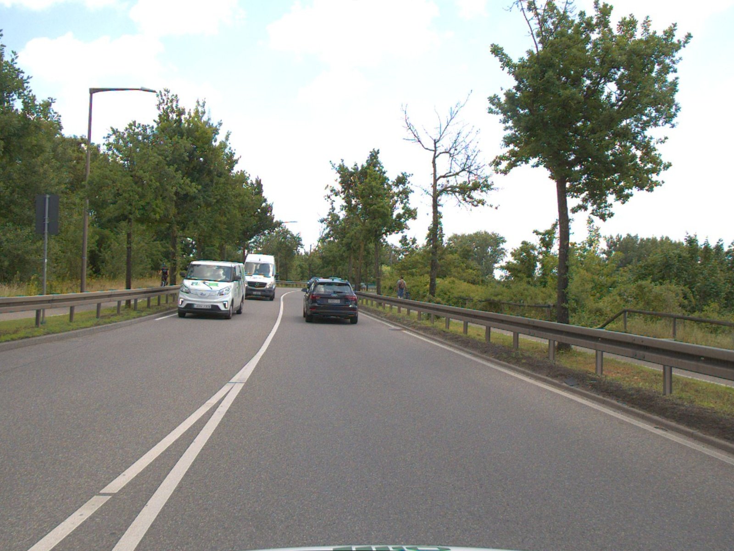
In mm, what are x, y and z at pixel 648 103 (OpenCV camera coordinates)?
(4984, -2912, 13214)

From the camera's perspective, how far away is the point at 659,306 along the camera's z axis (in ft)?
65.0

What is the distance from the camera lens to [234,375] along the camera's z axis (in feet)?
36.3

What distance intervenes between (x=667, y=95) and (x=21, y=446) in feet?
37.4

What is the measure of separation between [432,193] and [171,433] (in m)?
21.1

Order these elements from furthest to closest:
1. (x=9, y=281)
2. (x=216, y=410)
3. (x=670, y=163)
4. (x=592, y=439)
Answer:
(x=9, y=281)
(x=670, y=163)
(x=216, y=410)
(x=592, y=439)

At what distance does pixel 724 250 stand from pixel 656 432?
18.5 metres

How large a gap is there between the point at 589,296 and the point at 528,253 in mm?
9469

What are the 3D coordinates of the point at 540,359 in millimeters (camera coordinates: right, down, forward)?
(3035, 1395, 13058)

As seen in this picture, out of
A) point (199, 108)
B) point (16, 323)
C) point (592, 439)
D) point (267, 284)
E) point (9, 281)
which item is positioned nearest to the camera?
point (592, 439)

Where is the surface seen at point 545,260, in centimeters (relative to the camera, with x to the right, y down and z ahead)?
(735, -58, 3067)

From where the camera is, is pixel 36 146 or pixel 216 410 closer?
pixel 216 410

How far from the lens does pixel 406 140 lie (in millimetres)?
27017

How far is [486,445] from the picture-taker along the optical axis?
6.90 meters

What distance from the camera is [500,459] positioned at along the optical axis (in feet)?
21.1

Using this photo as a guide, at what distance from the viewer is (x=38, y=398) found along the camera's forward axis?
28.9ft

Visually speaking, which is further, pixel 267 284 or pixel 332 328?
pixel 267 284

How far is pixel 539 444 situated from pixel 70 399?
553 cm

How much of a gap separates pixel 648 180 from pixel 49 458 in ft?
44.6

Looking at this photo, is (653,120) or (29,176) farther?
(29,176)

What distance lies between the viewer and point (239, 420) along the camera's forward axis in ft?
25.5

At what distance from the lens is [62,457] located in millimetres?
6114

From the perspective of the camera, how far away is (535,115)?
1446 cm
